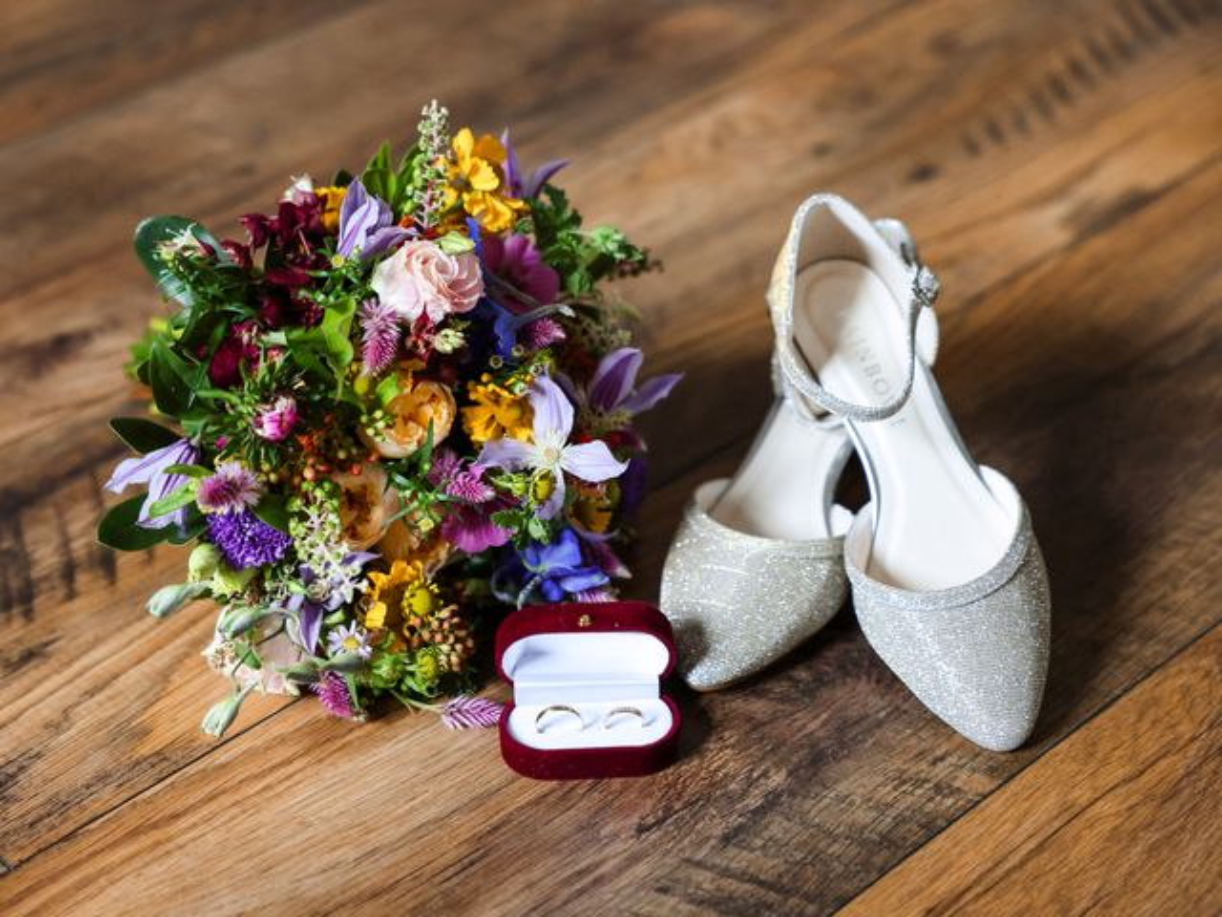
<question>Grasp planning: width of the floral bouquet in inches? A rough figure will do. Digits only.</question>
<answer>10</answer>
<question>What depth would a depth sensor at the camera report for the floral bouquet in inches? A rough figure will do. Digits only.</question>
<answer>34</answer>
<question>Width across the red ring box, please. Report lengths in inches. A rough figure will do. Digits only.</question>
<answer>3</answer>
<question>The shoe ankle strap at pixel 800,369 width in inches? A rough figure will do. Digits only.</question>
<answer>3</answer>
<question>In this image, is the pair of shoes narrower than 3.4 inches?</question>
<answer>no</answer>
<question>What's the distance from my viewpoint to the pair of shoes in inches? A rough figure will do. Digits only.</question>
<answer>38</answer>
